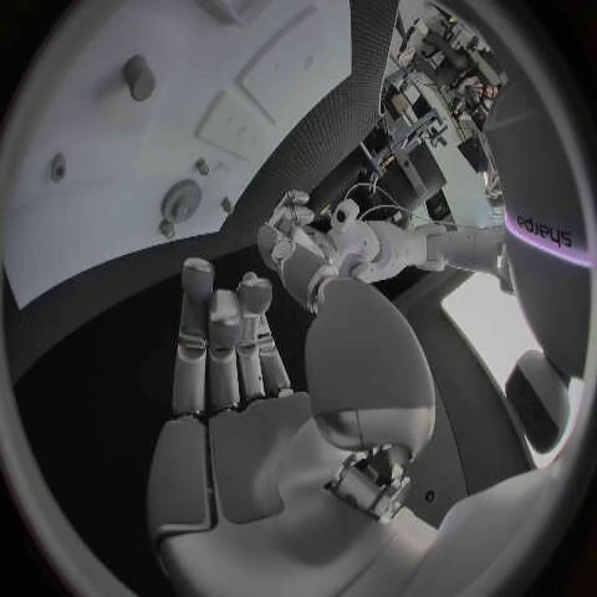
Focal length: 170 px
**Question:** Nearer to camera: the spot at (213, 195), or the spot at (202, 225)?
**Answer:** spot at (213, 195)

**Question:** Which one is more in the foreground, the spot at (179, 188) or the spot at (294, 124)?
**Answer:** spot at (179, 188)

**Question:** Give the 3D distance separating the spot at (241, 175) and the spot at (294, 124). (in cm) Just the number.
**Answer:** 12

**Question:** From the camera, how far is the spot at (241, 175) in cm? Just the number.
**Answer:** 27

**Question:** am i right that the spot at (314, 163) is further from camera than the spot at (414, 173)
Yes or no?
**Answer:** No

